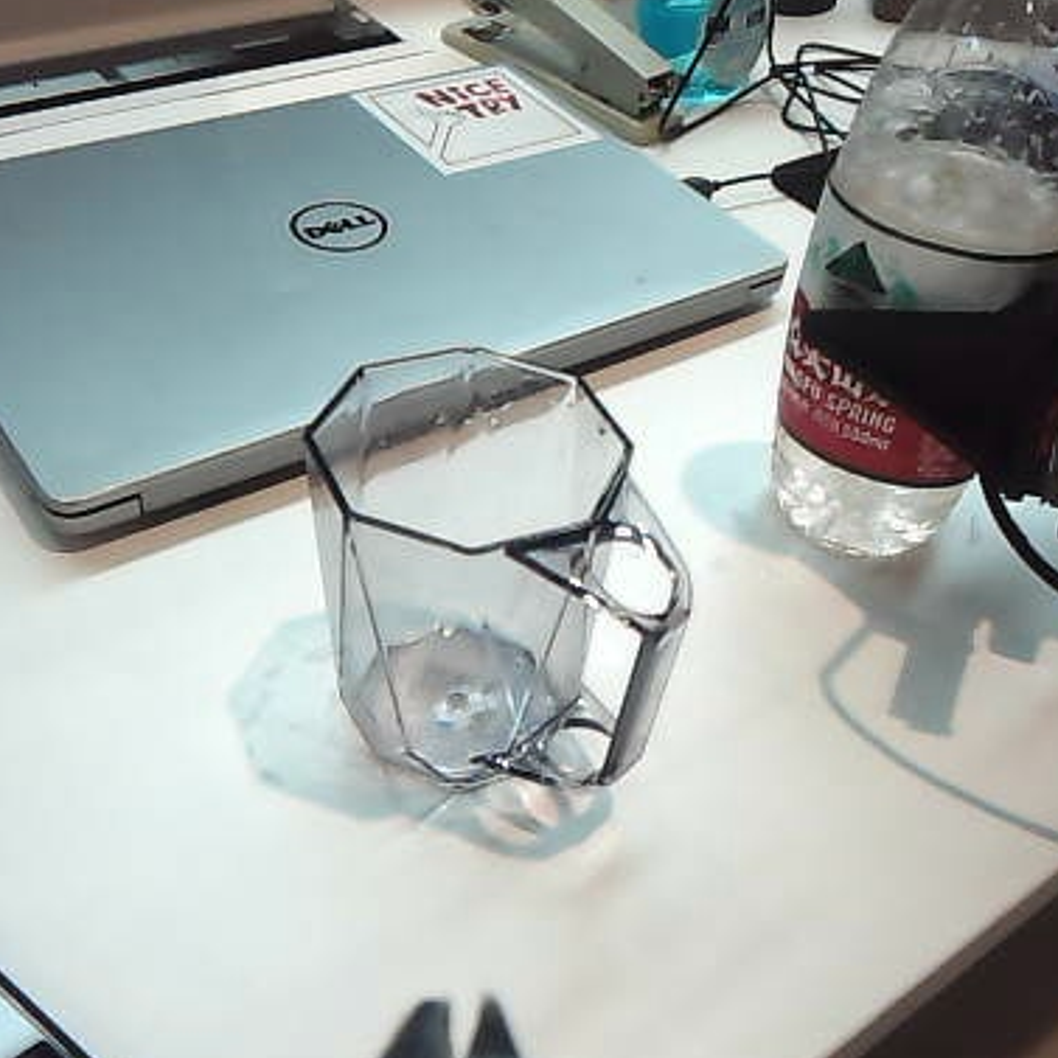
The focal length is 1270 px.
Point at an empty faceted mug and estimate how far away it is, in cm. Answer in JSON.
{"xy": [489, 568], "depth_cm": 29.3}
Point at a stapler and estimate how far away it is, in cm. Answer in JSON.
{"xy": [559, 21], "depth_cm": 67.9}
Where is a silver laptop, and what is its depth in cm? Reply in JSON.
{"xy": [307, 231], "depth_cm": 53.3}
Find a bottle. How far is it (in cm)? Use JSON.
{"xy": [952, 147], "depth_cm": 34.1}
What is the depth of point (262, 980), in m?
0.317
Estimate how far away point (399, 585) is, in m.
0.301
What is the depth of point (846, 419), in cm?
40.3
